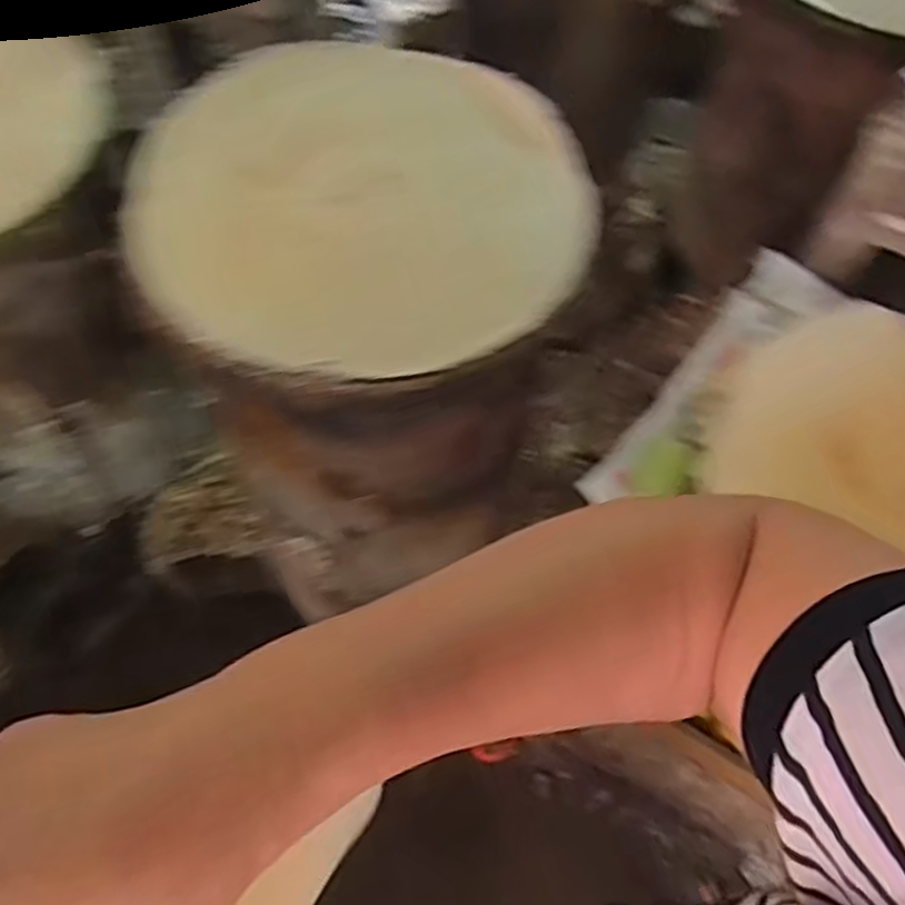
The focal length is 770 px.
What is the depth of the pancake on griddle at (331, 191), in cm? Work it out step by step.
Edge pixels: (119, 212), (600, 212)
Real span ≈ 39.5 cm
Span in pixels = 600 - 119 = 481 px
Distance from the camera = focal length * real span / span in pixels = 770 * 39.5 / 481 = 63.2 cm
